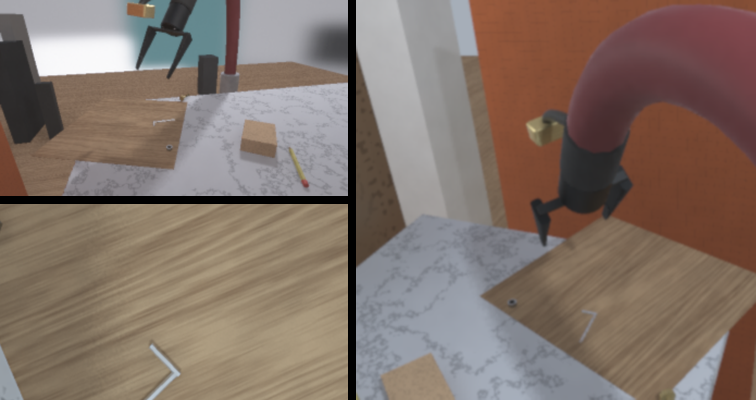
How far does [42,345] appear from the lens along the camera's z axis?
26.4cm

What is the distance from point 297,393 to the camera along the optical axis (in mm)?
275

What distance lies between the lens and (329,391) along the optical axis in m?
0.276

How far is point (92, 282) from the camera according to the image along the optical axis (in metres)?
0.265

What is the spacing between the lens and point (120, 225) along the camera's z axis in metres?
0.264

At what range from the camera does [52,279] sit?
26.3 centimetres

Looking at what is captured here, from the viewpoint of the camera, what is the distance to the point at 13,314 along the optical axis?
262mm
